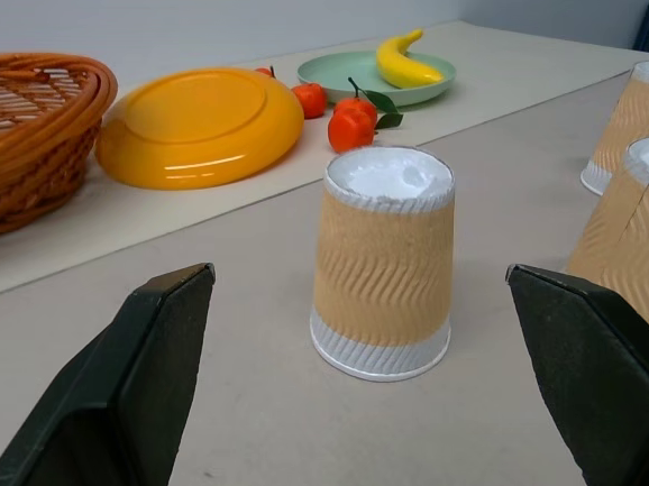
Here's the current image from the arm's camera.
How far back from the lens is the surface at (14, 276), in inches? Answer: About 10.6 in
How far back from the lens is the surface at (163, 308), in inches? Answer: About 2.9 in
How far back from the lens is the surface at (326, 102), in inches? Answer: About 18.9 in
